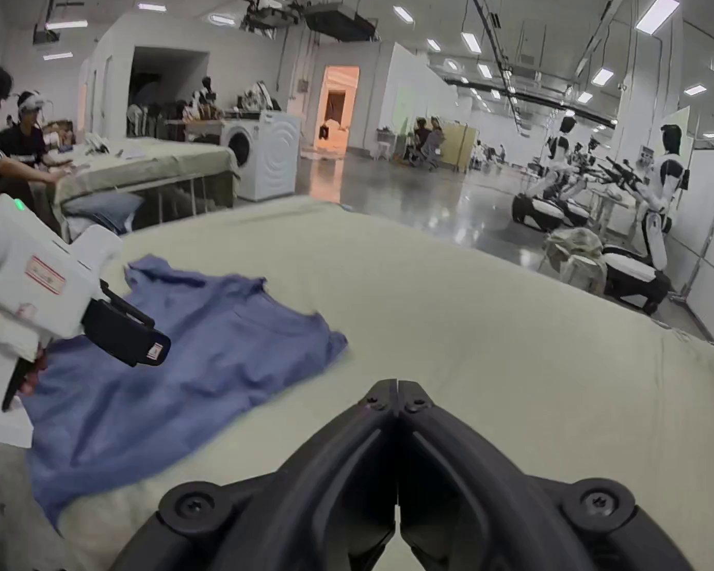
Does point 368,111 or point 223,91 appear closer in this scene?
point 223,91

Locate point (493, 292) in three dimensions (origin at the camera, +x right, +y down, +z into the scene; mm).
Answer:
(342, 21, 684)

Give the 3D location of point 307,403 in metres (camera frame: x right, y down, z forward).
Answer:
(-0.065, 0.149, 0.354)

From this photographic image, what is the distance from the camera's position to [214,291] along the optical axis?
510 millimetres

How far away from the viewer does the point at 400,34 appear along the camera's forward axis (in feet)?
20.17

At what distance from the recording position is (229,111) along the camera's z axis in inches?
91.36

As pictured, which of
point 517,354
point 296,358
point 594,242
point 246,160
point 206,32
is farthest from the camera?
point 206,32

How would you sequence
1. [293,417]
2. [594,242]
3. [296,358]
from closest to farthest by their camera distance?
[293,417]
[296,358]
[594,242]

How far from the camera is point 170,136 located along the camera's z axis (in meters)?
4.72

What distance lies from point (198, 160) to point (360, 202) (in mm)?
1993

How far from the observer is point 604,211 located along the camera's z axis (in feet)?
9.47

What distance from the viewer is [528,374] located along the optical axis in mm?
430

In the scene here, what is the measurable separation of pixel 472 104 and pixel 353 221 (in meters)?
7.68

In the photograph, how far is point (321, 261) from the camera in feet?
2.31

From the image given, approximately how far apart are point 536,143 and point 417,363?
805.5 cm

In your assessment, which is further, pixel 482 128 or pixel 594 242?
pixel 482 128

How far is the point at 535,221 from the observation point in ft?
10.21

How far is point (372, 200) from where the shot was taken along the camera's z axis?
3.39 metres

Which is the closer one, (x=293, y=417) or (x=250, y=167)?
(x=293, y=417)

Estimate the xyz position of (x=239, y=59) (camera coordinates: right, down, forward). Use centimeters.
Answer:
(-299.0, -520.9, 524.6)

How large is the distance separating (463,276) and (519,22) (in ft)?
29.99

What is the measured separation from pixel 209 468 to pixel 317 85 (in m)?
8.37

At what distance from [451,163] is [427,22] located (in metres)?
4.29
